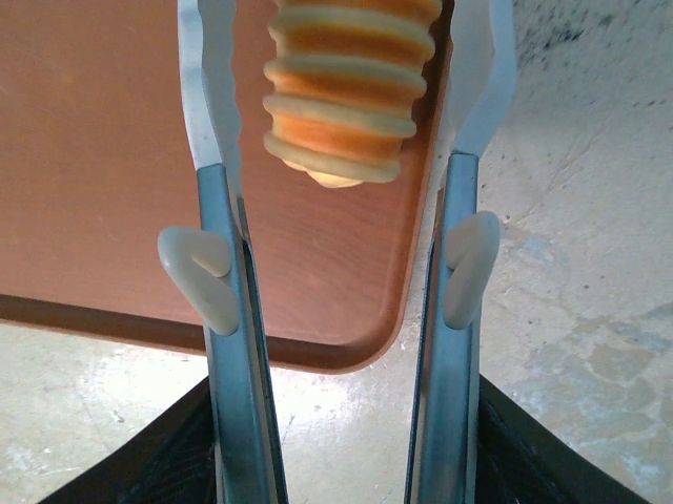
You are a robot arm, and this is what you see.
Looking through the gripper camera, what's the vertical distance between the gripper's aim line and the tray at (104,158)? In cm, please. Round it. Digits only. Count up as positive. 2
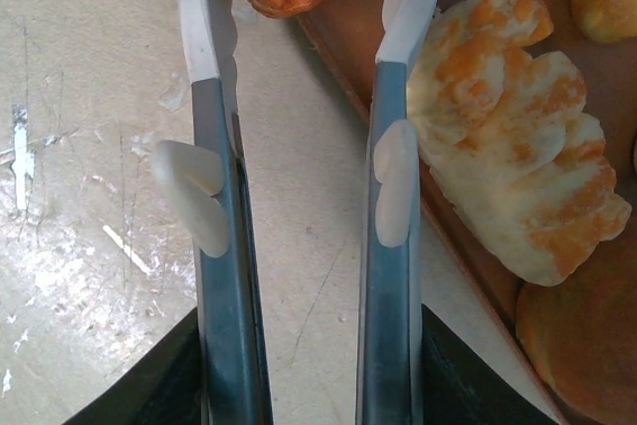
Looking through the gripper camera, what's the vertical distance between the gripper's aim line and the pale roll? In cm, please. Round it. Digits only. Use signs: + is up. 2
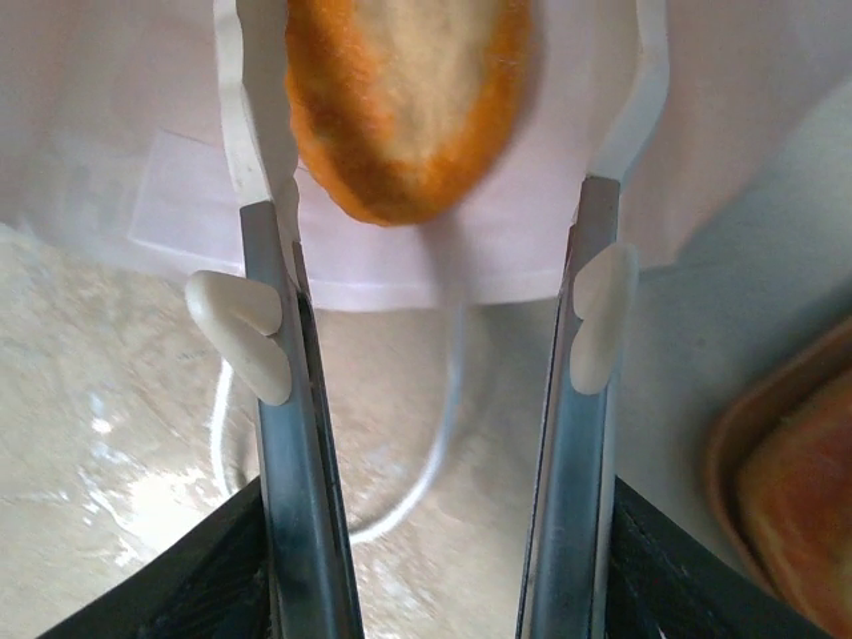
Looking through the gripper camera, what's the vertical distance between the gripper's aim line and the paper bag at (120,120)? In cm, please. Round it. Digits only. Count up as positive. 5
